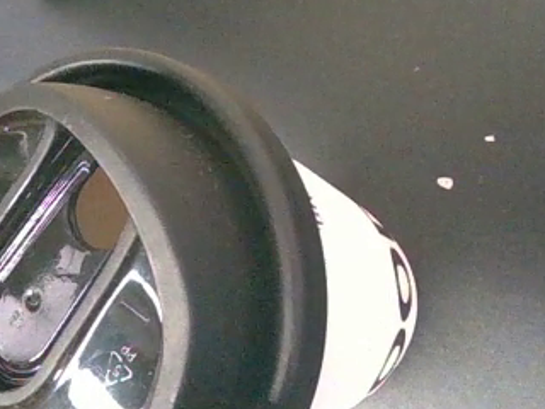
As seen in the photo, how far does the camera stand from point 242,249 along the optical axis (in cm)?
10.0

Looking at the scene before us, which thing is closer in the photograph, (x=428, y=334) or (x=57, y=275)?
(x=57, y=275)

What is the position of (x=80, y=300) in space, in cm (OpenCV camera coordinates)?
(-3.2, 1.6, 11.1)

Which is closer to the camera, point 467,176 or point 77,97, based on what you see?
point 77,97

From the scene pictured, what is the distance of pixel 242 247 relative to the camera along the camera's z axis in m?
0.10

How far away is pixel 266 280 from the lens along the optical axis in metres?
0.10

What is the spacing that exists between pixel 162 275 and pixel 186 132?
2.7 centimetres

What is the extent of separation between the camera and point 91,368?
0.11 m

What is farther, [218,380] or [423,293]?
[423,293]

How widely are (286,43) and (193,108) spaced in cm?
12.2

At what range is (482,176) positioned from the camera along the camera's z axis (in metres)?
0.19

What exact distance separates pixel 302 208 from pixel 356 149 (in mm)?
111

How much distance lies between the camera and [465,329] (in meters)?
0.19

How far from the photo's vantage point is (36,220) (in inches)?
4.70

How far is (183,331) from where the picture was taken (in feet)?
0.29

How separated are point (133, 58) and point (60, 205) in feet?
0.10

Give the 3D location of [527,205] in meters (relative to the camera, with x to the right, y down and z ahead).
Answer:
(0.070, 0.000, 0.185)
